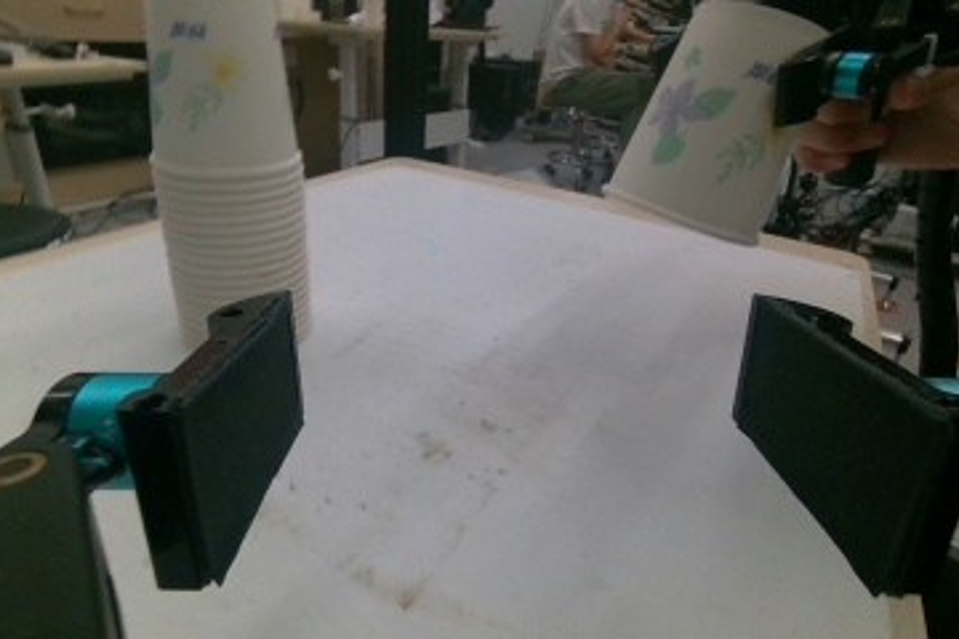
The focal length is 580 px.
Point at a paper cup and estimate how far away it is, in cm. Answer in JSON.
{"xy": [707, 153], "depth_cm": 22.8}
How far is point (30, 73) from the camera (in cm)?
120.4
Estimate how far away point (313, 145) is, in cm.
263.7
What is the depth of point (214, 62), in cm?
24.8
